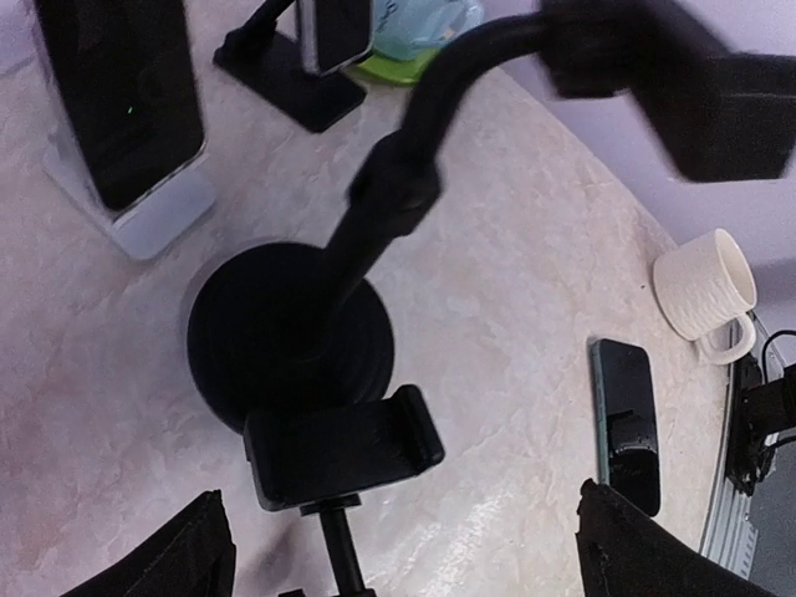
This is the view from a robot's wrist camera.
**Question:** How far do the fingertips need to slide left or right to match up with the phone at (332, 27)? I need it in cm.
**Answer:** 4.3 cm left

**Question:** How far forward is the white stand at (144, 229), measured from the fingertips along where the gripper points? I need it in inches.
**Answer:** about 5.8 in

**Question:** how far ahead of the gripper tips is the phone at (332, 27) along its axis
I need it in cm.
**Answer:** about 23.8 cm

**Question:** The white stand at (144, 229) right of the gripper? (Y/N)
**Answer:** N

